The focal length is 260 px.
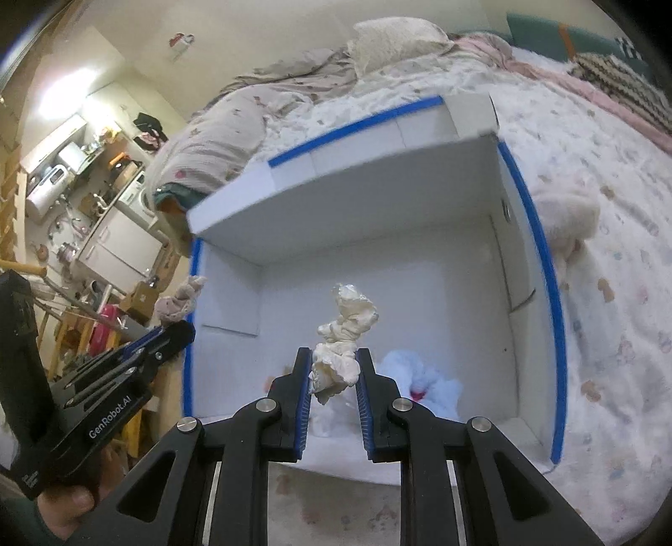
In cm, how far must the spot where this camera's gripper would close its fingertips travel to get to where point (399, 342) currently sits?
14.7

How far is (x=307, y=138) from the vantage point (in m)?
0.700

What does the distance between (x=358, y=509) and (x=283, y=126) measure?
1059 mm

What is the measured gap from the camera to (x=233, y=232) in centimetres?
28.5

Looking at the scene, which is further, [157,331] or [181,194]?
[181,194]

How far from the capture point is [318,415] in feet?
0.742

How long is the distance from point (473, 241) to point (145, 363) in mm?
302

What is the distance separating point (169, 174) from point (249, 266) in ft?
1.221

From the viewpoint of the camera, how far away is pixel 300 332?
1.051ft

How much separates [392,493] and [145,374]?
0.240 m

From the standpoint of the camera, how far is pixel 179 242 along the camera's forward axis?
0.674 metres

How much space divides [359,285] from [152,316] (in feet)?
6.980

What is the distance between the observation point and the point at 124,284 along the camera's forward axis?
1.879 m

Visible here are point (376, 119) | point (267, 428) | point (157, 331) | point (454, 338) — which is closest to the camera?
point (267, 428)

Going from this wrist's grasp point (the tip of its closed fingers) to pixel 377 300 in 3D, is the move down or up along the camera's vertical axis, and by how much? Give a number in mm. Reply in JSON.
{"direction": "up", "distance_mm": 27}

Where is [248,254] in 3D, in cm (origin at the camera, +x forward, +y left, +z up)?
(34.3, 12.0, 5.1)

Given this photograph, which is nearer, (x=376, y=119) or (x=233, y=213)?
(x=233, y=213)

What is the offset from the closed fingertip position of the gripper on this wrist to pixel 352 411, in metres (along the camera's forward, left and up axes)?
(0.122, -0.018, -0.090)

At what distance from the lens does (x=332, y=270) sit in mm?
320

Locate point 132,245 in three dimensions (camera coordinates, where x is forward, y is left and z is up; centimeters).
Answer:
(202.8, 206.4, 46.9)

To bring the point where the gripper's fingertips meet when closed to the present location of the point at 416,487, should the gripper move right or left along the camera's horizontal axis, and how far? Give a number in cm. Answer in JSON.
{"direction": "right", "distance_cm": 1.8}

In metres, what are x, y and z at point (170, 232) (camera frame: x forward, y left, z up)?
(0.640, 0.485, 0.172)

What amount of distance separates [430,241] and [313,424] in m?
0.227

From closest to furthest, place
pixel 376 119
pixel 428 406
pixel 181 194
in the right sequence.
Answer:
pixel 428 406 < pixel 376 119 < pixel 181 194

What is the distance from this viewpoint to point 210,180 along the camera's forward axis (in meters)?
0.535

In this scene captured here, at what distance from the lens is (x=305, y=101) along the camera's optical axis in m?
0.874

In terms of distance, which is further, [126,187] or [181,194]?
[126,187]
